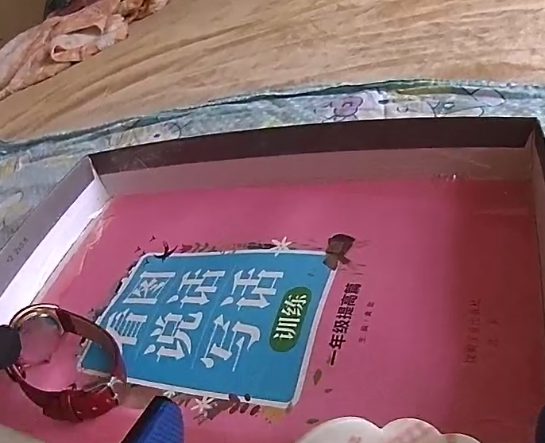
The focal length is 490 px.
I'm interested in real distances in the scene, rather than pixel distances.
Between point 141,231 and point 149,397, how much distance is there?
0.422ft

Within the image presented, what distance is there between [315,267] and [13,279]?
193 millimetres

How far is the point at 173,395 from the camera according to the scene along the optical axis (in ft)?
0.64

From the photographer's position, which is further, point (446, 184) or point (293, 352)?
point (446, 184)

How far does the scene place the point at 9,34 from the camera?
85.07 inches

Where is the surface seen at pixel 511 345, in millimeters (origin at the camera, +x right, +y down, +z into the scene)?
(89, 46, 164)

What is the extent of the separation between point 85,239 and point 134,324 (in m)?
0.11

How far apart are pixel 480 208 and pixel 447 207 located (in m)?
0.02

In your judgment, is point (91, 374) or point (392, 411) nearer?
point (392, 411)

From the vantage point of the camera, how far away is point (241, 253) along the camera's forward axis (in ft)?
0.83

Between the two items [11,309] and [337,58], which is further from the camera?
[337,58]

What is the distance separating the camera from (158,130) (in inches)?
16.95

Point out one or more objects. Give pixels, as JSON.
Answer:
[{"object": "gold-cased watch", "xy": [71, 382]}]

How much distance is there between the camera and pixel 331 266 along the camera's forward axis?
22.7 cm

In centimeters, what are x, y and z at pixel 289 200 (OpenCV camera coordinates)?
(1.0, -1.2, 28.0)

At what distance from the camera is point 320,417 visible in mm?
168

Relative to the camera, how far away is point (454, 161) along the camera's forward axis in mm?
247

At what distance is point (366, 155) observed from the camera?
26.6cm
